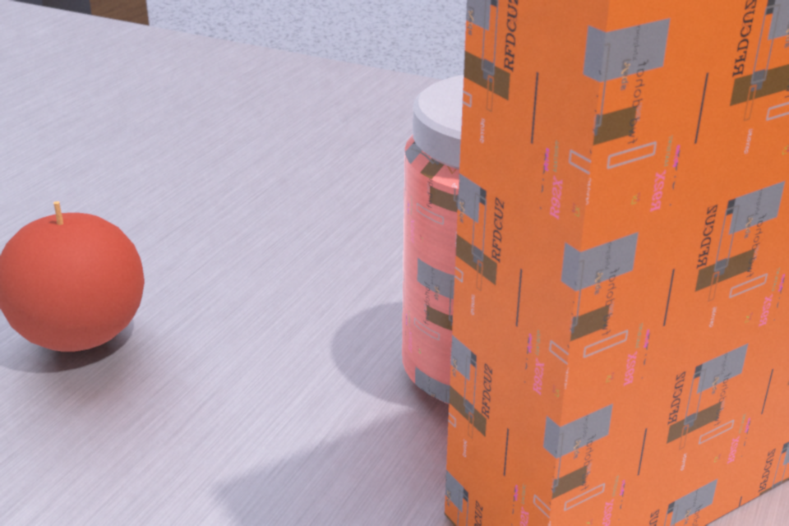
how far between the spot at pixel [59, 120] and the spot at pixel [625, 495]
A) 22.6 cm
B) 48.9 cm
B
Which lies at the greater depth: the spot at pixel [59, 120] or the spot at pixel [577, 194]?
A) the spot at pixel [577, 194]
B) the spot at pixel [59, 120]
B
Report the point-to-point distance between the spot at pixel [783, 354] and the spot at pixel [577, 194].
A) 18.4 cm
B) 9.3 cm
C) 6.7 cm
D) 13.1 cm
D
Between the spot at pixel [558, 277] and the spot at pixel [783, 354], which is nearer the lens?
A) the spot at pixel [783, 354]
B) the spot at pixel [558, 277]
B
